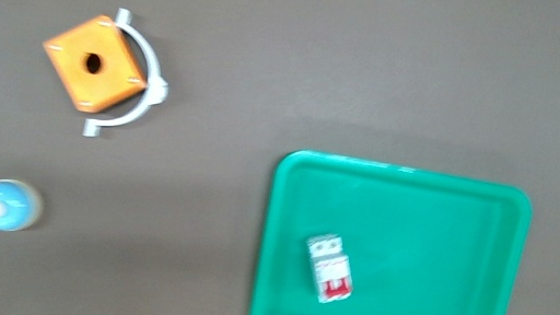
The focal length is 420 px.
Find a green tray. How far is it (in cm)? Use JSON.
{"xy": [433, 242], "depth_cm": 55.3}
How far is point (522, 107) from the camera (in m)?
0.531
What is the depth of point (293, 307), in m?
0.559
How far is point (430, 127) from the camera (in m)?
0.529
